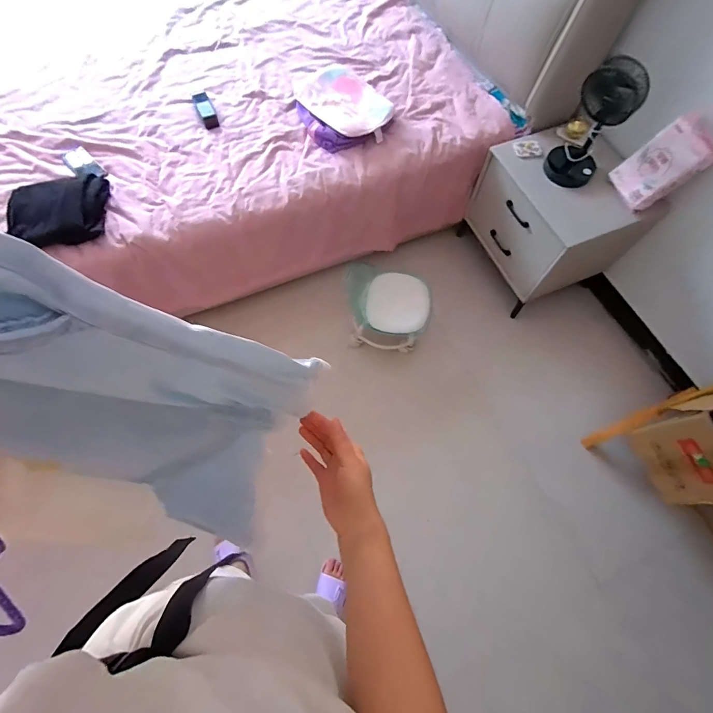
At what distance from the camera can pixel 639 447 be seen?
1204 millimetres

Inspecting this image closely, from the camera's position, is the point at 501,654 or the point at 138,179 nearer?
the point at 138,179

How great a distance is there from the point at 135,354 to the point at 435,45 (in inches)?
70.22

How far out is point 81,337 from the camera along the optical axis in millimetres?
201

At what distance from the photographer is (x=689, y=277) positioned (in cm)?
129.6

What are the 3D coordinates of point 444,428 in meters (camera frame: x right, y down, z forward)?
(0.323, 0.266, 1.391)

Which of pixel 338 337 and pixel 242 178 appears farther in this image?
pixel 338 337

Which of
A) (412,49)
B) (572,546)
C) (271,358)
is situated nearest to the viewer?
(271,358)

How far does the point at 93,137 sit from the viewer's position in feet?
4.141

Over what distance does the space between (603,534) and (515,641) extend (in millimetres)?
650

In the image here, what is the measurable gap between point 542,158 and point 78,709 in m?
1.554

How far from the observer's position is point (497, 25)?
1.248 meters

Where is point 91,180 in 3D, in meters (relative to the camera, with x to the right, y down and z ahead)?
(-0.796, -0.530, 1.135)

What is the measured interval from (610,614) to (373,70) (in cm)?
238.3

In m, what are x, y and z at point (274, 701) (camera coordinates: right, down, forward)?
(-0.059, 0.249, 0.273)

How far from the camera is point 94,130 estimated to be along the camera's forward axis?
1.272 m

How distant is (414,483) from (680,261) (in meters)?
1.214

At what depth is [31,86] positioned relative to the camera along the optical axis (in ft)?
4.234

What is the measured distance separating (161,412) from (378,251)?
129.9 cm

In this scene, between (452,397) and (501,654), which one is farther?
(501,654)

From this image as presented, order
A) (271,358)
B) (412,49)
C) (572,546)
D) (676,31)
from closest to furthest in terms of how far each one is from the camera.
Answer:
(271,358) < (676,31) < (412,49) < (572,546)

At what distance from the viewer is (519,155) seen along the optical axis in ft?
4.156

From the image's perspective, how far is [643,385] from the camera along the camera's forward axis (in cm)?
139.9
